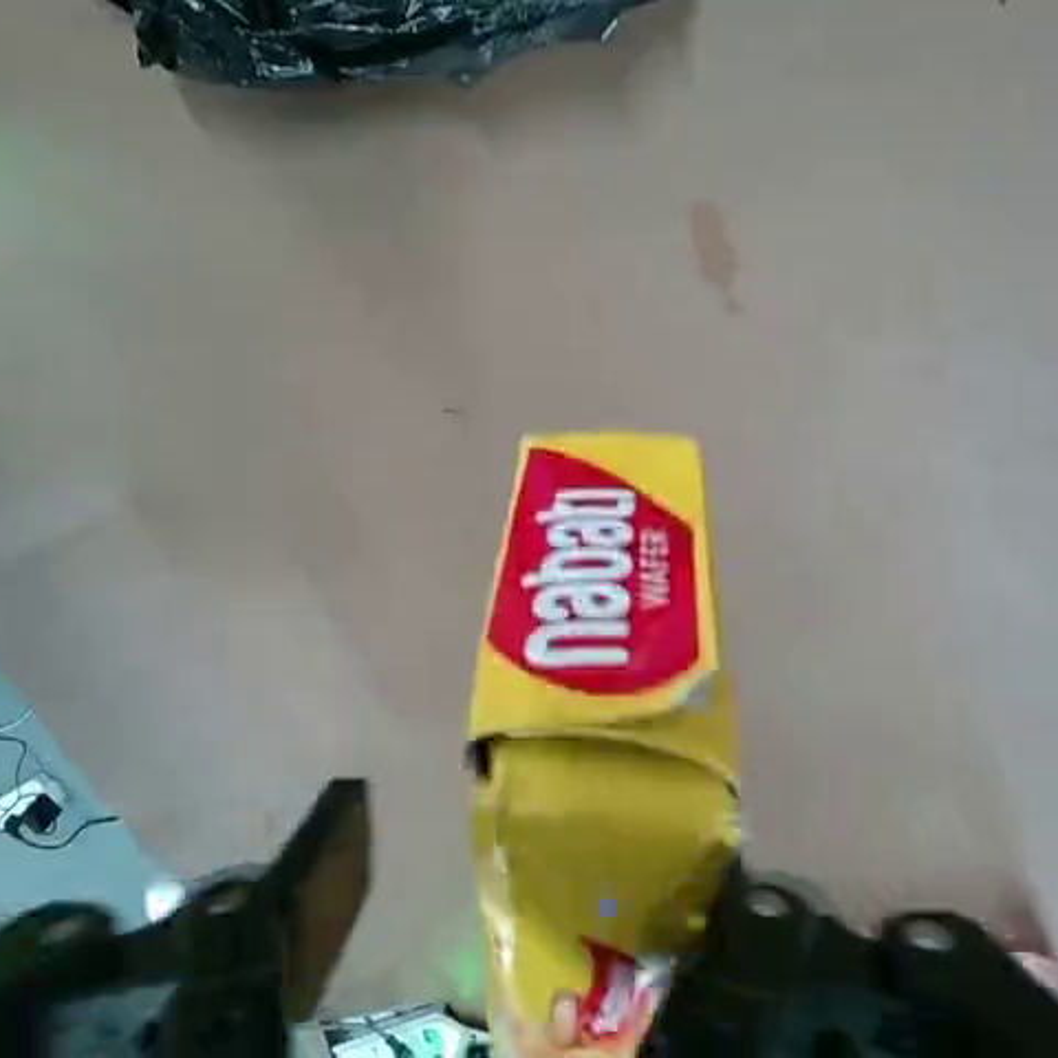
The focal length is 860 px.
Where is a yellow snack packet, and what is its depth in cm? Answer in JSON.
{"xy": [605, 821], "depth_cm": 10.4}
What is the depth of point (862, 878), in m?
0.740
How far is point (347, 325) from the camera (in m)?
0.588
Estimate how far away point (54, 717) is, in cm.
79.9
